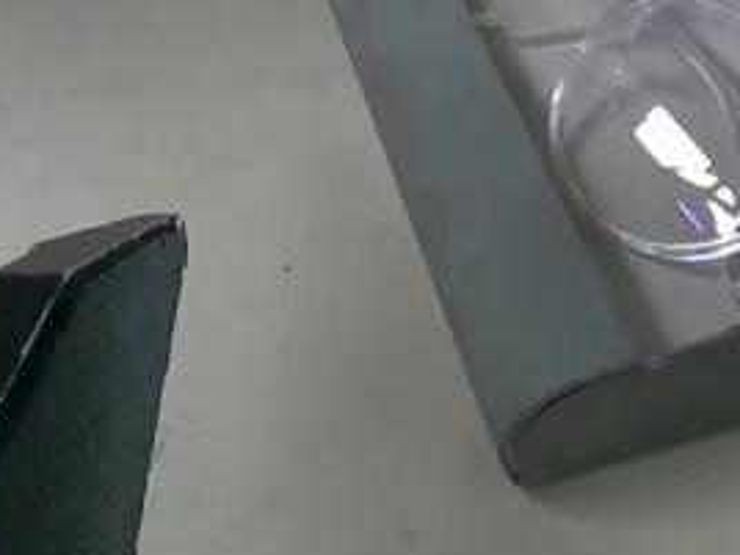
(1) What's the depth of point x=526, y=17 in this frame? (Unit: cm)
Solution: I'd estimate 21.3cm.
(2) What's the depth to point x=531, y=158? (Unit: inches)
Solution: 6.5in from the camera.
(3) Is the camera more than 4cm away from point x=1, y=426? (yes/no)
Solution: yes
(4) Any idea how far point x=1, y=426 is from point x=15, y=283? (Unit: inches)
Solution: Close to 0.6in.
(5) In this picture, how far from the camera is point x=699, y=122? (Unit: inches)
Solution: Maybe 7.8in.
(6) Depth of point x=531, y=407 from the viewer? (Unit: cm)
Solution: It's about 14.5cm away.
